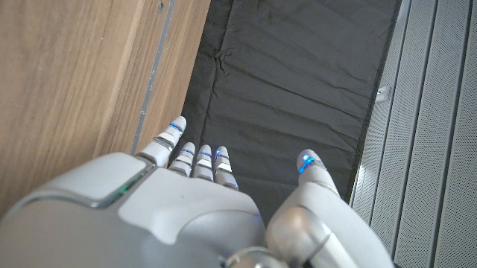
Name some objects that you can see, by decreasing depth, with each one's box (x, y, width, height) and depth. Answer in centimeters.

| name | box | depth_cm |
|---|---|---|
| perforated metal panel | [353, 0, 57, 224] | 139.8 |
| perforated metal panel | [371, 0, 65, 253] | 118.9 |
| black fabric sheet | [177, 0, 222, 223] | 69.7 |
| wooden panel | [138, 0, 72, 150] | 35.9 |
| wooden panel | [0, 0, 208, 215] | 13.3 |

